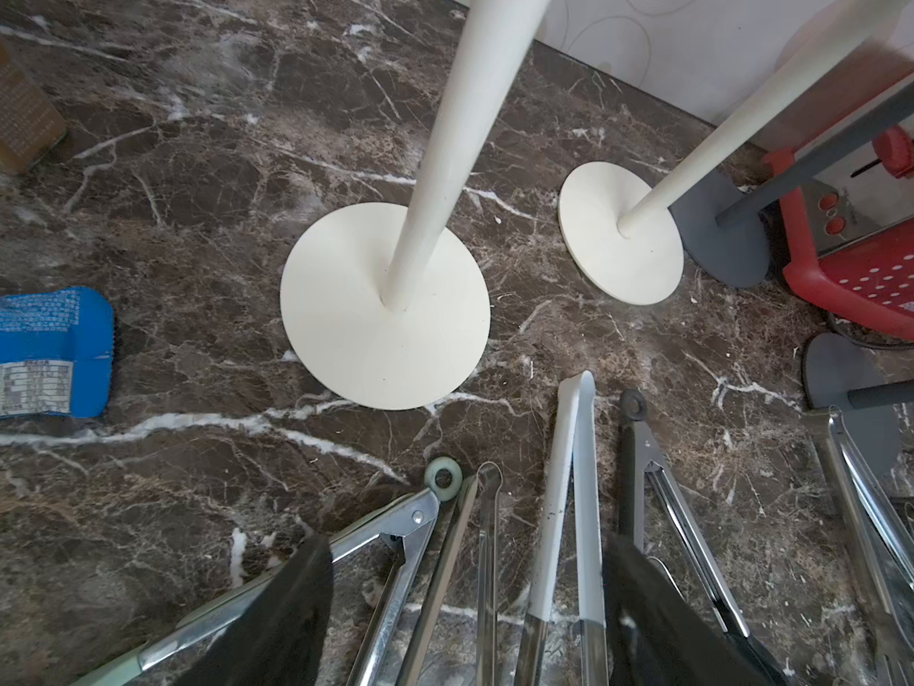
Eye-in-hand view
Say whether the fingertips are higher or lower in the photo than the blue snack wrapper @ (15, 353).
In the photo, the fingertips appear lower than the blue snack wrapper @ (15, 353).
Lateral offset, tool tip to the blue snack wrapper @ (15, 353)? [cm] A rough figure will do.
It comes to 21 centimetres to the left.
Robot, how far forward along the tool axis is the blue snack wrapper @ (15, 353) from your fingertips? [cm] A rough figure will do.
Roughly 9 centimetres.
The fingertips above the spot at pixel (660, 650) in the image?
Yes.
